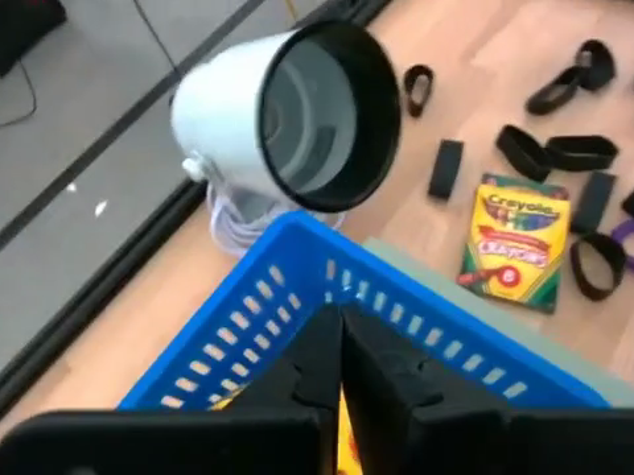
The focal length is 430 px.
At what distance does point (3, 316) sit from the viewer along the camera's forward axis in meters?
1.378

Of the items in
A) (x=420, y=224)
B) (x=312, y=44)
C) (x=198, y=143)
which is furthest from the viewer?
(x=420, y=224)

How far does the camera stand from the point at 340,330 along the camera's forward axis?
8.8 cm

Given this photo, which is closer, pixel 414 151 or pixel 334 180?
pixel 334 180

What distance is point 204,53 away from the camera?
1789mm

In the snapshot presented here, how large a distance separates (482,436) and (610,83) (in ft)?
1.576

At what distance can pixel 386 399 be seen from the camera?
0.067 m

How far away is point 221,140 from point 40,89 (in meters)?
2.061

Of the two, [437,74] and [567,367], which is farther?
[437,74]

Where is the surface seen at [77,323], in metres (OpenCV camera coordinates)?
(-0.214, 0.077, 0.370)

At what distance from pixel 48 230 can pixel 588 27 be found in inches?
65.02

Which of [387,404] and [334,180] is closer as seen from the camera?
[387,404]

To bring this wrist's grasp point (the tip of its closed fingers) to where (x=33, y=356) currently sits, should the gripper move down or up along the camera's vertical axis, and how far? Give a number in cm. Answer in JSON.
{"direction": "down", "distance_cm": 8.3}

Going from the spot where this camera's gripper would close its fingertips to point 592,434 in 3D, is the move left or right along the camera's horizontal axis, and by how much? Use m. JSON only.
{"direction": "right", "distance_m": 0.017}

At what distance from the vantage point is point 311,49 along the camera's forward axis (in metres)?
0.270

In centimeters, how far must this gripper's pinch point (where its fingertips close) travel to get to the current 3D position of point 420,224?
27.6

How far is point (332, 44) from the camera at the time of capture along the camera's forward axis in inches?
10.29

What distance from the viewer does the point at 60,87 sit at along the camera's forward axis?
72.00 inches

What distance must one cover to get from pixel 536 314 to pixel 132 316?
1.101 ft

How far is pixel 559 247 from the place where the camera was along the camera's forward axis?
13.46 inches

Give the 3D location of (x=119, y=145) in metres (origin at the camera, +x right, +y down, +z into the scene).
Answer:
(-0.767, -0.356, 1.626)

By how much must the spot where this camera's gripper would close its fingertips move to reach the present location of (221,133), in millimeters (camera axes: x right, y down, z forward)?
(-64, -84, 150)

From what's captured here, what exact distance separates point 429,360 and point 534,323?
291 mm

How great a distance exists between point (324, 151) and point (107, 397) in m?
0.271

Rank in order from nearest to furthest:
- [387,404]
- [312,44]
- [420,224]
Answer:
1. [387,404]
2. [312,44]
3. [420,224]

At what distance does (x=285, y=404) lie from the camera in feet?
0.190

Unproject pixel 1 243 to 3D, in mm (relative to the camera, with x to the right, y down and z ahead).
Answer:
(-1159, 22, 1510)
